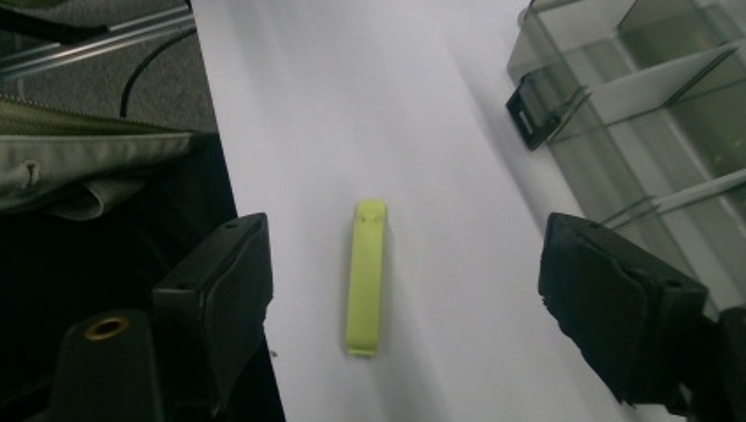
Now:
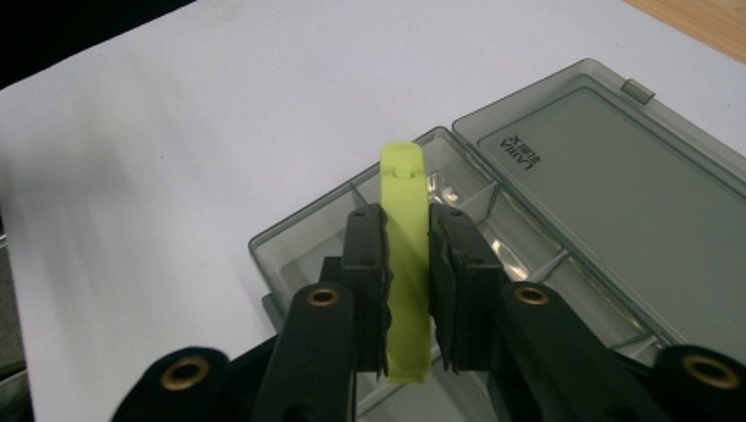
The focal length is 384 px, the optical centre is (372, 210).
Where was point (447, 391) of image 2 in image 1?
[705, 236]
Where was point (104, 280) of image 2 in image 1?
[297, 36]
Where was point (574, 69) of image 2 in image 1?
out of view
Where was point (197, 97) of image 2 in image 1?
out of view
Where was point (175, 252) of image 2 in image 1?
[381, 25]
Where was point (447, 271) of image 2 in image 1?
on the gripper
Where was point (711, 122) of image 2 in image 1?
out of view
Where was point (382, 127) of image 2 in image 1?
out of view
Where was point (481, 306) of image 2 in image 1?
on the gripper
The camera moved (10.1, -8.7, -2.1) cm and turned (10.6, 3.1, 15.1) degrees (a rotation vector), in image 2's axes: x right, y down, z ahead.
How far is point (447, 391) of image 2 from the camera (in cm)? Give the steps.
In image 1: (705, 236)
Lens distortion: small
Corrected for the turn = (705, 236) rotated by (-10.6, -3.1, -15.1) degrees = (678, 222)
Disparity in x = 678 - 447 = 231 px
Pixels from centre = 678 - 372 = 306 px
Depth = (focal length * move right - pixels from centre * move ahead) / disparity = (384 * 10.1 - 306 * (-2.1)) / 231 = (3878.4 - (-642.6)) / 231 = 4521 / 231 = 19.6 cm
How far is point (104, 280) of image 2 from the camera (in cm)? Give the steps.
In image 1: (297, 36)
Lens distortion: small
Corrected for the turn = (297, 36) rotated by (-10.6, -3.1, -15.1) degrees = (248, 140)
Disparity in x = 248 - 104 = 144 px
Pixels from centre = 248 - 372 = -124 px
Depth = (focal length * move right - pixels from centre * move ahead) / disparity = (384 * 10.1 - (-124) * (-2.1)) / 144 = (3878.4 - 260.4) / 144 = 3618 / 144 = 25.1 cm
